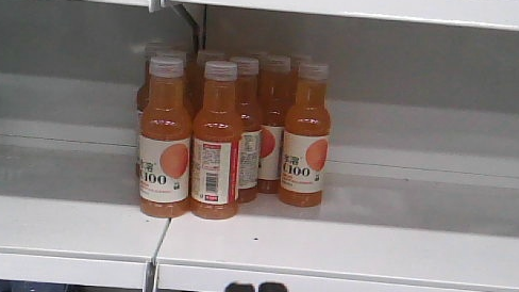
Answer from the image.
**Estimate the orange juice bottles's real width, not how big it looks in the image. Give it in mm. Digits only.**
58

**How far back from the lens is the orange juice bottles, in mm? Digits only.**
647

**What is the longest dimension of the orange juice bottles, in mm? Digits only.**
197

